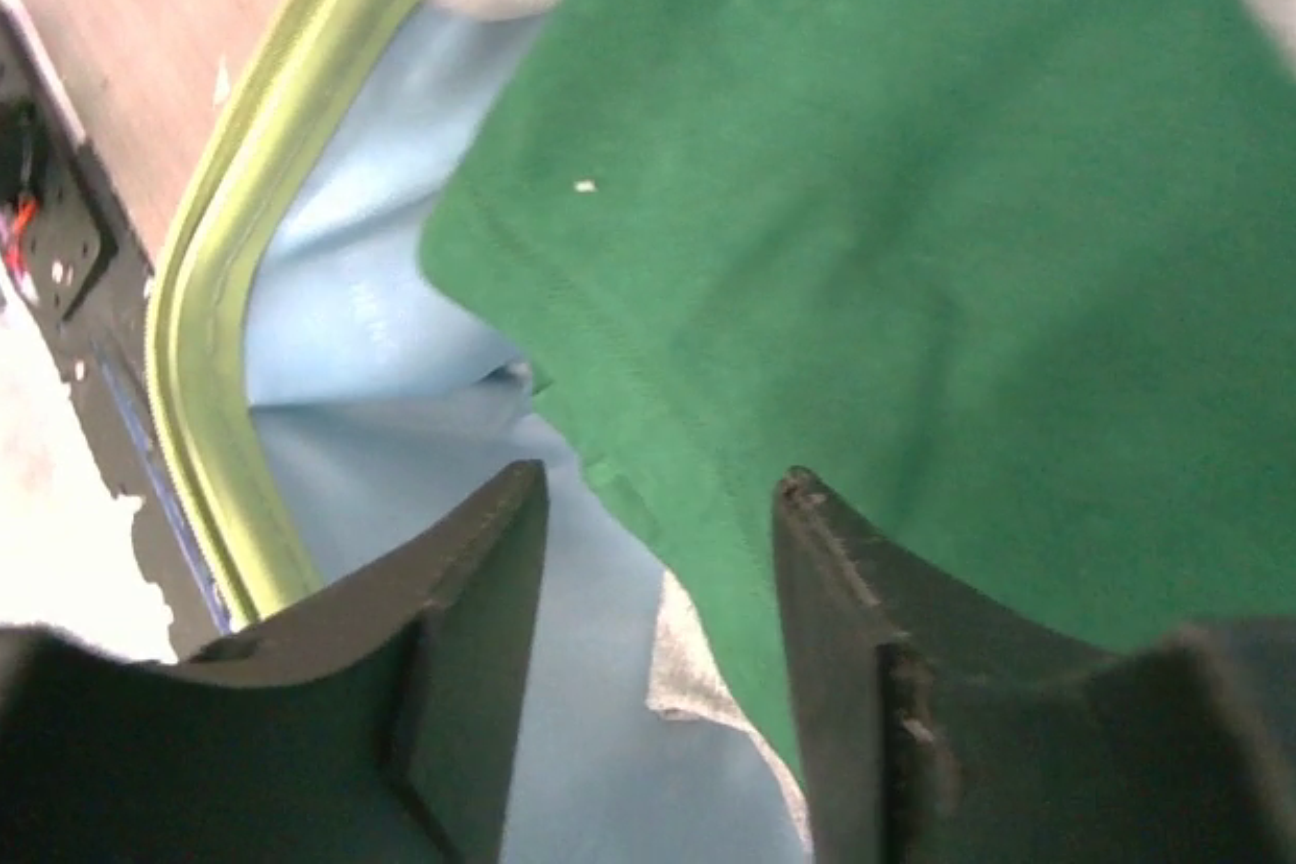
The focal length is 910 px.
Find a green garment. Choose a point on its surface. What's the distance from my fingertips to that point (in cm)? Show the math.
Where the fingertips would meet: at (652, 483), depth ≈ 14.9 cm
Green garment: at (919, 218), depth ≈ 16.6 cm
Forward = object depth − fingertip depth = 16.6 − 14.9 = 1.7 cm
Right of the fingertips ≈ 4.9 cm
Down from the fingertips ≈ -4.7 cm
Total distance = √(forward² + right² + down²) = √(1.7² + 4.9² + (-4.7)²) = 7.0 cm
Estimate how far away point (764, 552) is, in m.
0.190
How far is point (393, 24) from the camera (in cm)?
20.7
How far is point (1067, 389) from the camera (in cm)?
15.8
